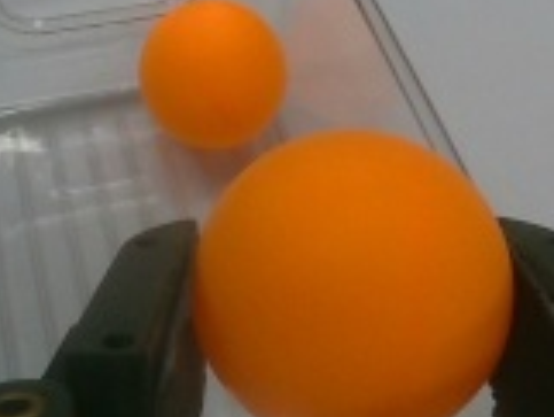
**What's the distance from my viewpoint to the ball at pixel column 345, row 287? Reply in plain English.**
Judging by eye, the ball at pixel column 345, row 287 is 70 millimeters from the camera.

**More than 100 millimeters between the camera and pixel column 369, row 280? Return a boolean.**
False

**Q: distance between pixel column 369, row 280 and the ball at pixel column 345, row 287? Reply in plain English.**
The distance from pixel column 369, row 280 to the ball at pixel column 345, row 287 is 2 millimeters.

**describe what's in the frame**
A dark gripper holds an orange ball between its jaws, with another orange ball behind it in a clear tray on a pale surface.

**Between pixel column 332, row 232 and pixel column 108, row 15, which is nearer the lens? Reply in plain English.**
Pixel column 108, row 15 and pixel column 332, row 232 differ in depth, and the closer of them is pixel column 332, row 232.

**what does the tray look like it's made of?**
It looks like thin, clear plastic.

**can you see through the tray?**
Yes, the tray is see-through.

